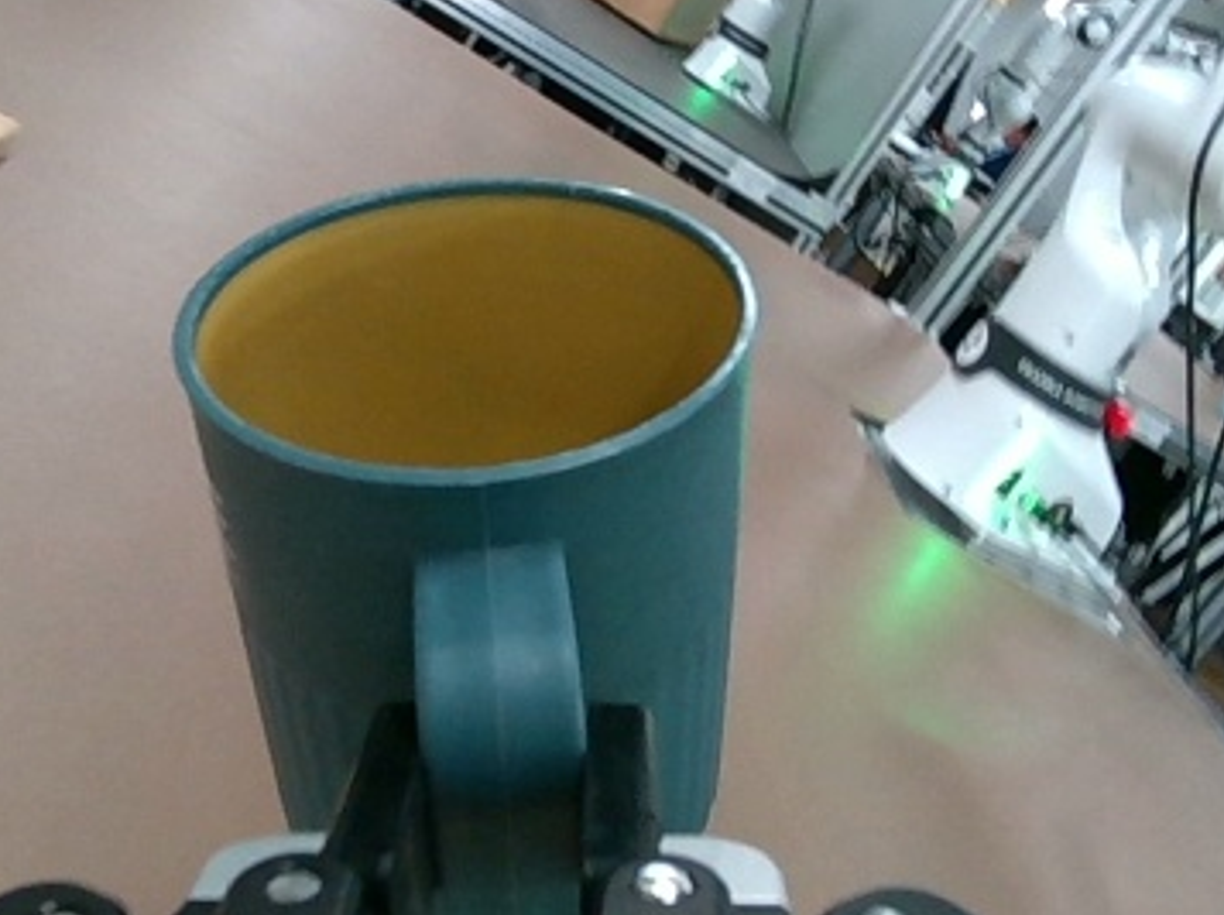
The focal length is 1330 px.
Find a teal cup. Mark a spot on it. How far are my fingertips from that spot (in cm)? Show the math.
Where the fingertips would meet: at (506, 780), depth ~ 16.4 cm
Teal cup: at (468, 392), depth ~ 20.8 cm
Forward = object depth - fingertip depth = 20.8 - 16.4 = 4.4 cm
Right of the fingertips ~ -0.9 cm
Down from the fingertips ~ -4.4 cm
Total distance = sqrt(forward**2 + right**2 + down**2) = sqrt(4.4**2 + (-0.9)**2 + (-4.4)**2) = 6.3 cm
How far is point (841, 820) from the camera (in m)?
0.56
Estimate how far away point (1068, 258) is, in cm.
103.4
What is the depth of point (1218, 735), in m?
0.95
